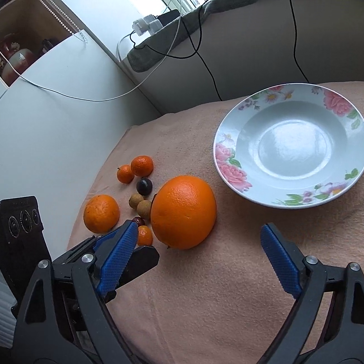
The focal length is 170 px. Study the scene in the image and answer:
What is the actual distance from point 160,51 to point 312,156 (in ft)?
1.444

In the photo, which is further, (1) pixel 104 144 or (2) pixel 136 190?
(1) pixel 104 144

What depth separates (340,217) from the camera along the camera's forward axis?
0.324 ft

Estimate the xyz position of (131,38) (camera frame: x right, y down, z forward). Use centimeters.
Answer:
(-19.2, -49.1, 42.5)

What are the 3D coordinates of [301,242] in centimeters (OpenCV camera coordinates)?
(9.8, 5.2, 11.3)

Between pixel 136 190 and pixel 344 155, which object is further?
pixel 136 190

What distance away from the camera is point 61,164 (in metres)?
0.359

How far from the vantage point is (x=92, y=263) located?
0.068m

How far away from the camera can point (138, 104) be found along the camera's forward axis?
21.10 inches

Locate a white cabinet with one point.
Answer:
[42, 118]

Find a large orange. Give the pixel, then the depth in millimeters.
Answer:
(182, 211), 147 millimeters

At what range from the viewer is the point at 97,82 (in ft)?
1.344

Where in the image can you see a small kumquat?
(144, 235)

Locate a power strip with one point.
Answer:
(147, 26)

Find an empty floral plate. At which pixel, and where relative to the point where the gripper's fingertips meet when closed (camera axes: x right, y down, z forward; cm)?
[336, 103], offset (16.2, -12.2, -0.9)

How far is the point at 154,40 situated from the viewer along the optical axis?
341mm

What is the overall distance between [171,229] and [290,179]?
123mm

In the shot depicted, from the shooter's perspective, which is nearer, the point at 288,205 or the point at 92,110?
the point at 288,205

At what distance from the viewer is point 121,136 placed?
1.631 feet

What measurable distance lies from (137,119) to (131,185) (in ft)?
1.017

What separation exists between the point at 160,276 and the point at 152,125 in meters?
0.343

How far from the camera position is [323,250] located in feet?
0.316
